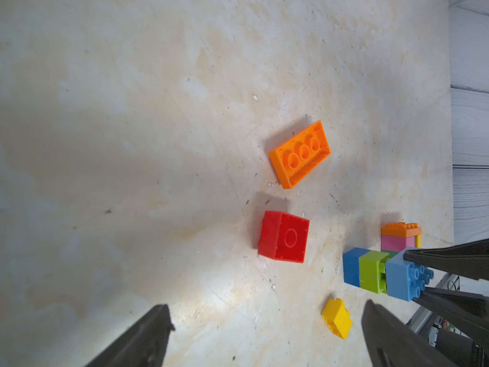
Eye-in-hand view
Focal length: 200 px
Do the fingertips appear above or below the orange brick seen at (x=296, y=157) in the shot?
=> Below
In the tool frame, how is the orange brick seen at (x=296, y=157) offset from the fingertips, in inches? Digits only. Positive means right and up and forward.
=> [1.1, 1.5, 4.0]
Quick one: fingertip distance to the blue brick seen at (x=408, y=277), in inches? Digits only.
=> 6.3
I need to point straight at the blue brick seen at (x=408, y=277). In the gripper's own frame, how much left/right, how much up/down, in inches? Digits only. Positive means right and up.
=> [5.2, -2.3]
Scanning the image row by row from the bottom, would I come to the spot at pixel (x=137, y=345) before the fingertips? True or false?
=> True
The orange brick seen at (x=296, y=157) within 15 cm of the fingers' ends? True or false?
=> True
